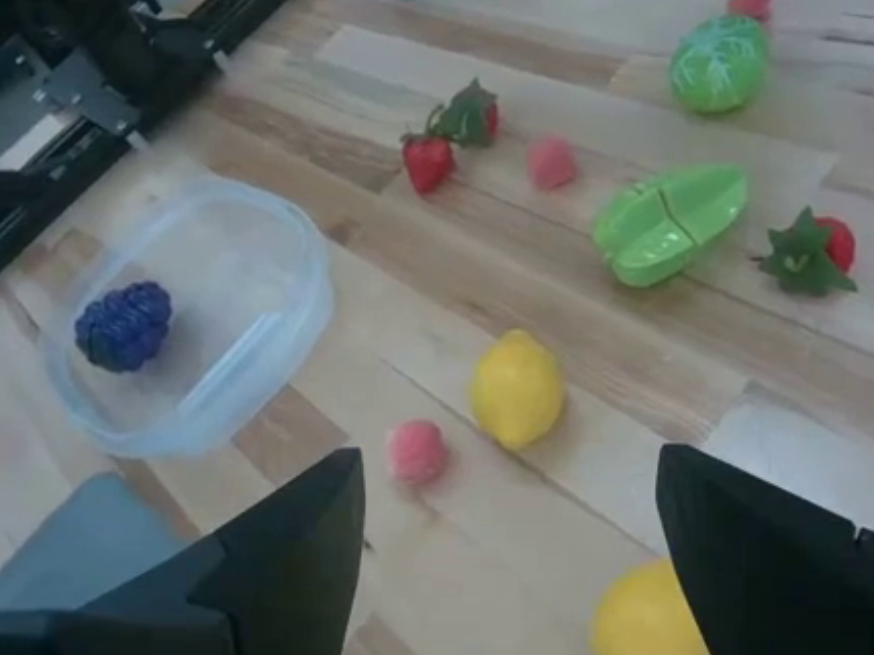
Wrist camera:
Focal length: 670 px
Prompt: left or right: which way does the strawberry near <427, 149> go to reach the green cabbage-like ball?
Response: right

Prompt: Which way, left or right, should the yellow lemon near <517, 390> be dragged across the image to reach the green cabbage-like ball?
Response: right

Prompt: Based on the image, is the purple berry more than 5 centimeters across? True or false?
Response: true

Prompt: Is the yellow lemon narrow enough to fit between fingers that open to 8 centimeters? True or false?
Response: true

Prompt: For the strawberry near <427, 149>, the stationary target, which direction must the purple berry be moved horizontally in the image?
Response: right

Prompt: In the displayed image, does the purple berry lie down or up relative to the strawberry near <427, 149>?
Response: down

